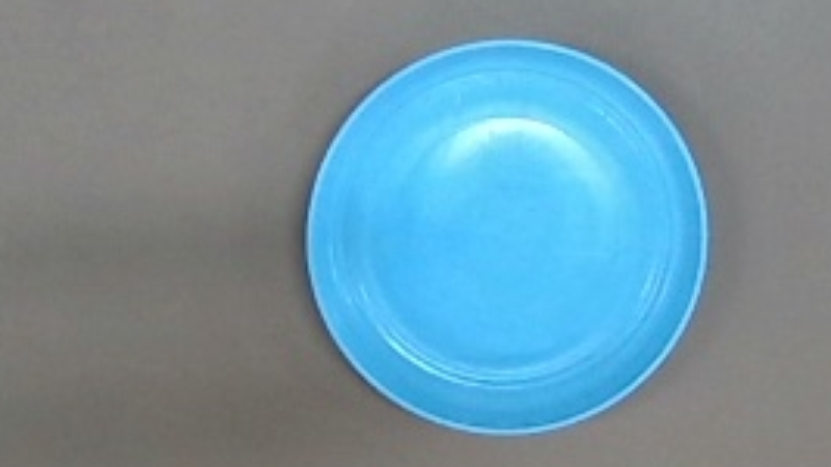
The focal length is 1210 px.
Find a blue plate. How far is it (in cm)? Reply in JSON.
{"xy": [505, 207], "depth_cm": 60.7}
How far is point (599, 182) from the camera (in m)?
0.604
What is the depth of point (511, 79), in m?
0.591
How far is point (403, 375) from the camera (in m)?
0.618
